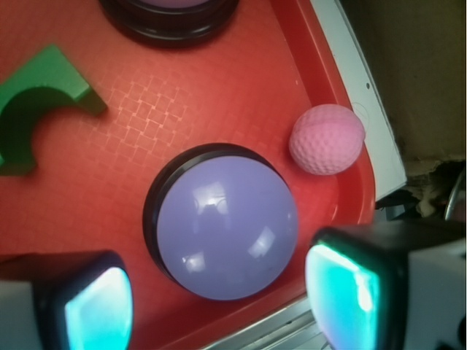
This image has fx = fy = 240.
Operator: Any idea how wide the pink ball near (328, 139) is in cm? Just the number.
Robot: 3.9
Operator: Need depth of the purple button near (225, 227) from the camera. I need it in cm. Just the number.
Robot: 11.0
